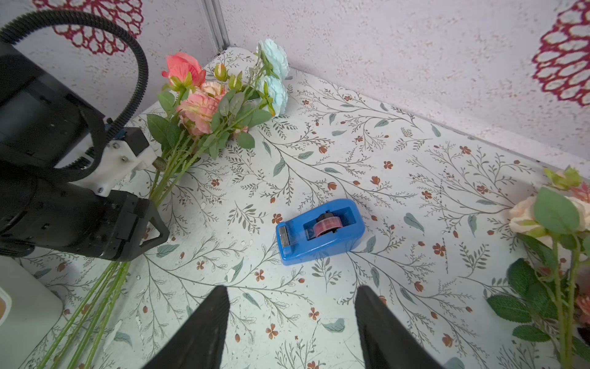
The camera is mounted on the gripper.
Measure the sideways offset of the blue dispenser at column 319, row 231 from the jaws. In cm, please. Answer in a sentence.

Compared with the fingertips, the blue dispenser at column 319, row 231 sits off to the side by 3.3 cm to the right.

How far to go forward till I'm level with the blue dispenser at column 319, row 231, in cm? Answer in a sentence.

To be level with the blue dispenser at column 319, row 231, the gripper must still advance 14.7 cm.

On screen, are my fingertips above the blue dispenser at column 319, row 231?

No.

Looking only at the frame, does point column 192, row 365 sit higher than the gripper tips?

No.

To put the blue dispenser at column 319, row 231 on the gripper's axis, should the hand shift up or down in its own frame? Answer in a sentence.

For pointing at the blue dispenser at column 319, row 231, the required vertical shift in the gripper's frame is down.

